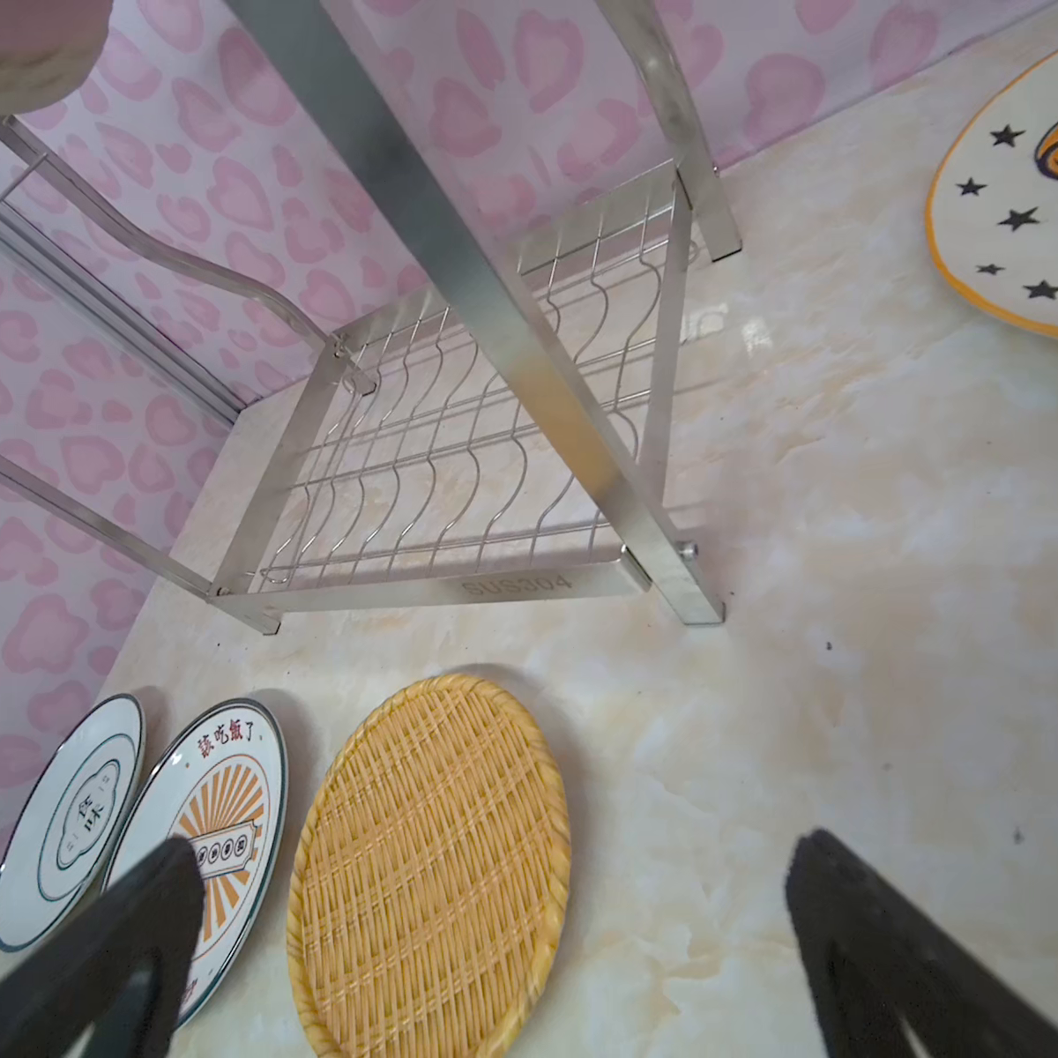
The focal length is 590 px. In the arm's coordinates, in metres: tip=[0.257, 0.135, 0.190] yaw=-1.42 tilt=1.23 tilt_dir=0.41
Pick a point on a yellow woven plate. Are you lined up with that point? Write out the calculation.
Yellow woven plate: pixel (435, 853)
Going straight down, the gripper lands at: (793, 973)
Offset right in the image ~ -0.160 m
Offset up in the image ~ 0.054 m
Image right, in the arm's axes = (cos(yaw), sin(yaw)) = (cos(-1.42), sin(-1.42)) = (0.150, -0.989)
Image up, in the arm's axes = (-sin(yaw), cos(yaw)) = (0.989, 0.150)
Move = offset right * image right + offset up * image up = -0.160 * (0.150, -0.989) + 0.054 * (0.989, 0.150) = (0.029, 0.166) m
Goal = tip + move = (0.257, 0.135) + (0.029, 0.166) = (0.286, 0.301) m
Length of the move = sqrt(0.029**2 + 0.166**2) = 0.169 m
Lined up (within 0.02 m)? 0.169 >= 0.02, so no
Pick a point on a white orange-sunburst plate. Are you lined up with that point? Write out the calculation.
White orange-sunburst plate: pixel (211, 799)
Going straight down, the gripper lands at: (793, 973)
Offset right in the image ~ -0.383 m
Offset up in the image ~ 0.115 m
Image right, in the arm's axes = (cos(yaw), sin(yaw)) = (cos(-1.42), sin(-1.42)) = (0.150, -0.989)
Image up, in the arm's axes = (-sin(yaw), cos(yaw)) = (0.989, 0.150)
Move = offset right * image right + offset up * image up = -0.383 * (0.150, -0.989) + 0.115 * (0.989, 0.150) = (0.056, 0.396) m
Goal = tip + move = (0.257, 0.135) + (0.056, 0.396) = (0.313, 0.531) m
Length of the move = sqrt(0.056**2 + 0.396**2) = 0.400 m
Lined up (within 0.02 m)? 0.400 >= 0.02, so no
